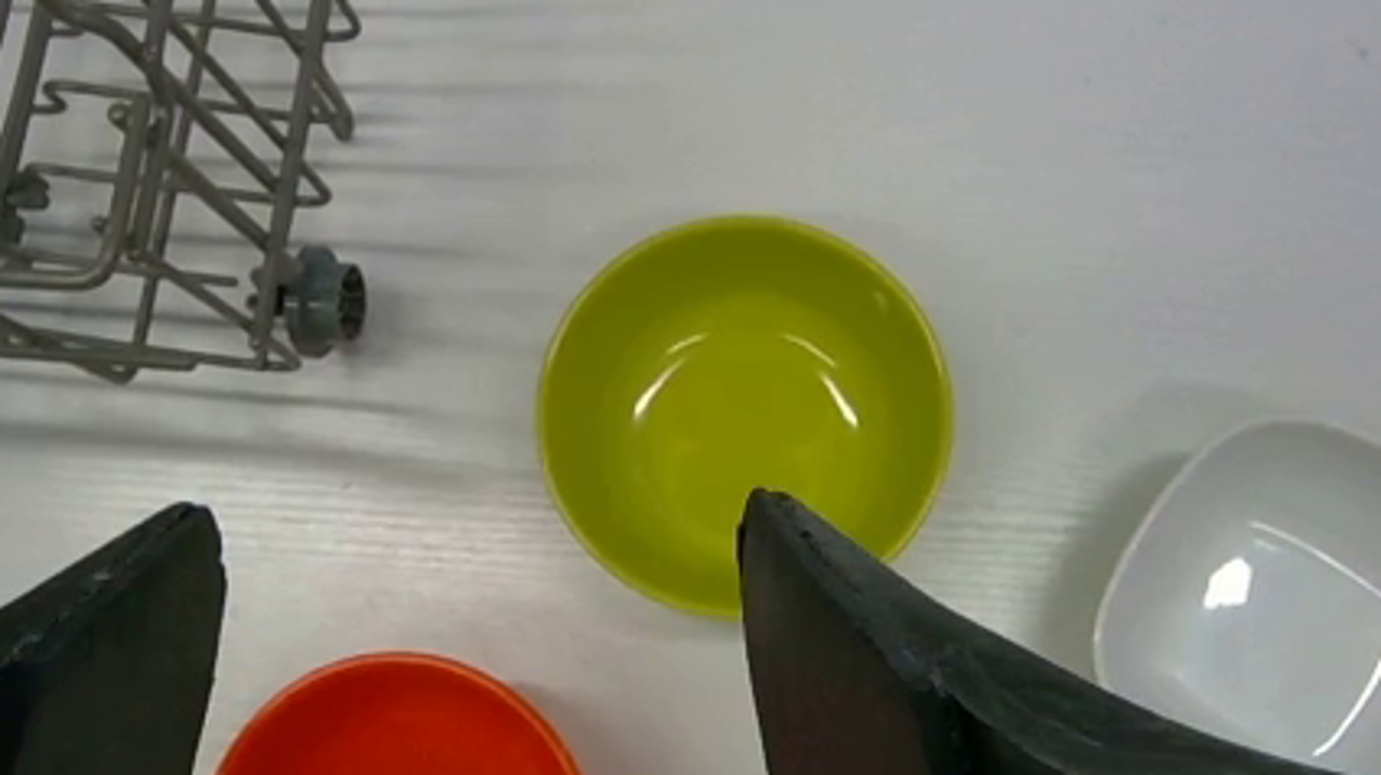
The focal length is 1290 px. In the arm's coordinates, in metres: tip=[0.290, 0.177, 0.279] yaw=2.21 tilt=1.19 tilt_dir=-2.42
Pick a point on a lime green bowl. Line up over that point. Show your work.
Lime green bowl: at (744, 405)
Where the gripper would land: (680, 679)
Gap right in the image ≈ 0.025 m
Gap up in the image ≈ 0.080 m
Image right, in the arm's axes = (cos(yaw), sin(yaw)) = (cos(2.21), sin(2.21)) = (-0.597, 0.803)
Image up, in the arm's axes = (-sin(yaw), cos(yaw)) = (-0.803, -0.597)
Move = gap right * image right + gap up * image up = 0.025 * (-0.597, 0.803) + 0.080 * (-0.803, -0.597) = (-0.079, -0.028) m
New position = tip + move = (0.290, 0.177) + (-0.079, -0.028) = (0.211, 0.149) m
Length of the move = sqrt((-0.079)^2 + (-0.028)^2) = 0.084 m
Lined up already (within 0.02 m)? 0.084 >= 0.02, so no
